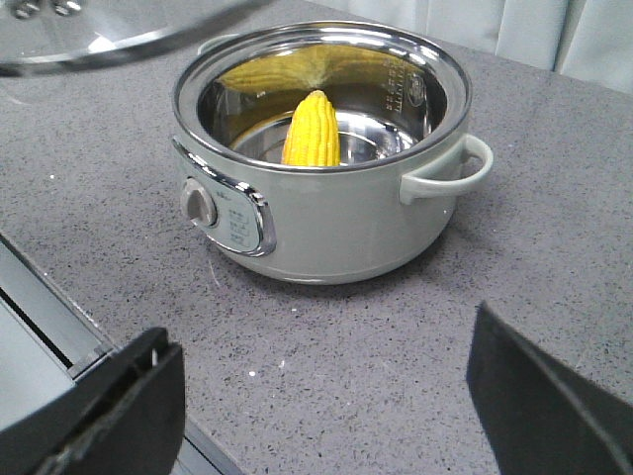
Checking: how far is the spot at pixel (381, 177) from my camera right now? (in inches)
12.7
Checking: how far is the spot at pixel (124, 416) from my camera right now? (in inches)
3.4
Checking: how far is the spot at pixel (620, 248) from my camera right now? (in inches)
17.3
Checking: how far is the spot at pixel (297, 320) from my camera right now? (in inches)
15.5
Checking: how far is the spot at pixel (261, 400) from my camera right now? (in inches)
13.6
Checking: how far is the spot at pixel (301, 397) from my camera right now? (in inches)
13.6
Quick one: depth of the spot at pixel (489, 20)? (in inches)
27.4
